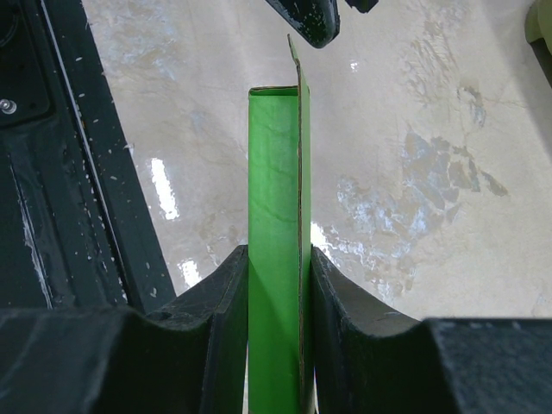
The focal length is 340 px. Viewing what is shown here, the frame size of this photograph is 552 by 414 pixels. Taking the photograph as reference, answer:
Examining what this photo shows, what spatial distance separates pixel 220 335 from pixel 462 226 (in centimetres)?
32.5

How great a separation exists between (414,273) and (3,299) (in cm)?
37.0

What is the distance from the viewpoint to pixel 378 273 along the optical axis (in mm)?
321

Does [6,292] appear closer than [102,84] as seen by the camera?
Yes

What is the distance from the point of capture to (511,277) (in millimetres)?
328

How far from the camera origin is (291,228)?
125mm

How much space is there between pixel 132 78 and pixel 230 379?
0.333 m

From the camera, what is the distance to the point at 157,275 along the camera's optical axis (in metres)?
0.314

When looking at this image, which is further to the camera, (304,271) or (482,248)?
(482,248)

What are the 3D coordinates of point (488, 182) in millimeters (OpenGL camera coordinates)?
(208, 30, -339)

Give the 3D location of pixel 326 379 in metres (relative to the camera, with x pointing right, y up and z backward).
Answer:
(0.010, -0.040, -0.080)

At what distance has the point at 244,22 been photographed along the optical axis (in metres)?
0.346

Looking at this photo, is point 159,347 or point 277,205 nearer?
point 159,347

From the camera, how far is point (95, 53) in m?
0.337

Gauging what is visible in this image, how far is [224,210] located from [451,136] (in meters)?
0.240

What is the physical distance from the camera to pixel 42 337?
3.2cm

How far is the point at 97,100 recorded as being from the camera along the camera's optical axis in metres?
0.333
